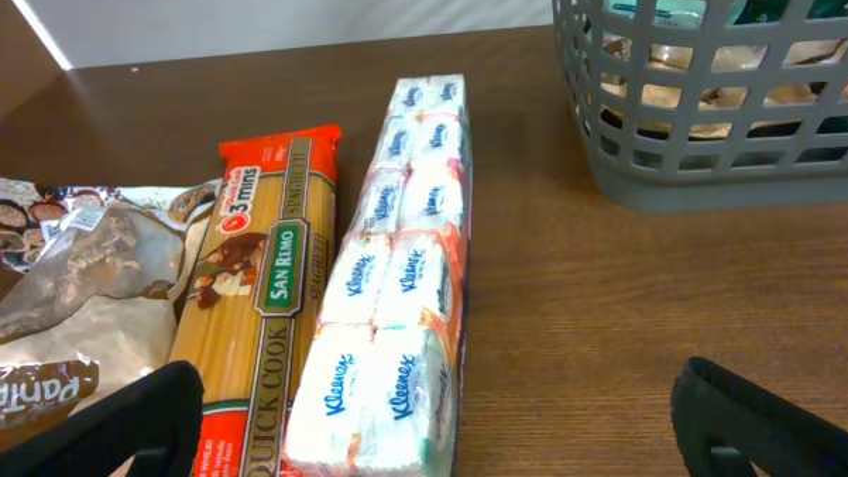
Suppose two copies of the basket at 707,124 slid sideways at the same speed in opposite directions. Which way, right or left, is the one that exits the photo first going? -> right
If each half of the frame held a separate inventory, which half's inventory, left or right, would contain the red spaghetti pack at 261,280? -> left
